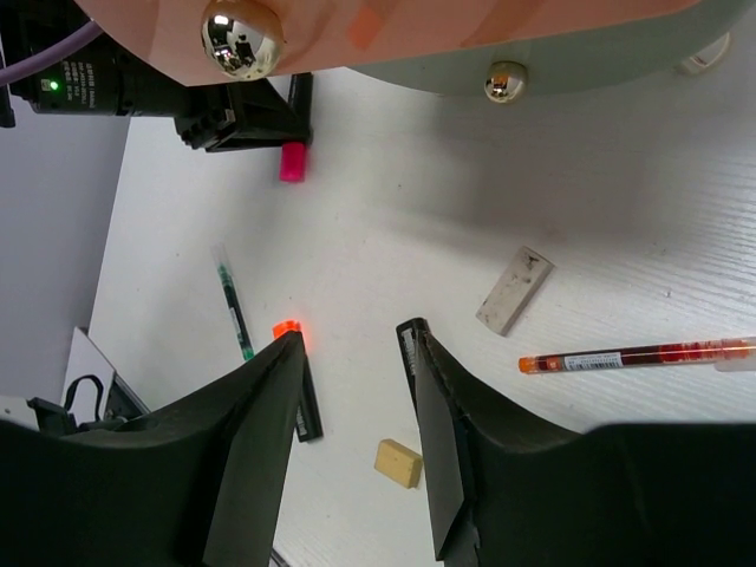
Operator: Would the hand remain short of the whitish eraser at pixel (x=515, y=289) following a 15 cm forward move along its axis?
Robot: No.
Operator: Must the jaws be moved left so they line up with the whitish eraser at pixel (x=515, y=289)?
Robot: No.
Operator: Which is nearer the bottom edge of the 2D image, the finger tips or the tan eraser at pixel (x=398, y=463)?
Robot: The tan eraser at pixel (x=398, y=463).
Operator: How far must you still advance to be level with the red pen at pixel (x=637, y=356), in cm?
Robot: 4.5 cm.
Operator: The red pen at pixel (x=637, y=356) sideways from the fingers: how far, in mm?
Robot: Right: 142 mm.
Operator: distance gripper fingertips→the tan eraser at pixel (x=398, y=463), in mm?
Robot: 206 mm.
